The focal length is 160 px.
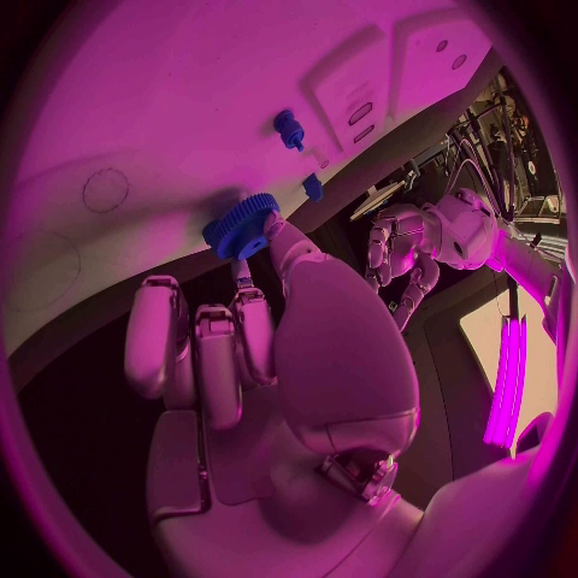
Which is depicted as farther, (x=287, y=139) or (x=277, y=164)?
(x=277, y=164)

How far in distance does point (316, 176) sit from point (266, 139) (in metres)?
0.099

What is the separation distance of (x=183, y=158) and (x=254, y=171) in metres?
0.058

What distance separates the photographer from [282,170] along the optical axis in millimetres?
129

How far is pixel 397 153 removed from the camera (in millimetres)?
262

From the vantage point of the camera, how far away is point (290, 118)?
75 mm

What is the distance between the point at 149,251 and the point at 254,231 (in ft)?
0.280

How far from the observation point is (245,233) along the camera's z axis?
0.115m

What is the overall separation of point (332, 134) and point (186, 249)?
0.161 m

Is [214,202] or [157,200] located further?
[214,202]

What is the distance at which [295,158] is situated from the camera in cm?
12.3

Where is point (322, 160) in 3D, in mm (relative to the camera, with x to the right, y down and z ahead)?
(32, -89, 123)

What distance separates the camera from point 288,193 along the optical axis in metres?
0.179

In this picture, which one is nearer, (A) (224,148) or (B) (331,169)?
(A) (224,148)

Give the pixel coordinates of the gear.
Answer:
(241, 225)

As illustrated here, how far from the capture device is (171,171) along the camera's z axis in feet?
0.205

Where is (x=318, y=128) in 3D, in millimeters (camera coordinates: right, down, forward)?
(26, -99, 100)

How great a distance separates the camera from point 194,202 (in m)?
0.096
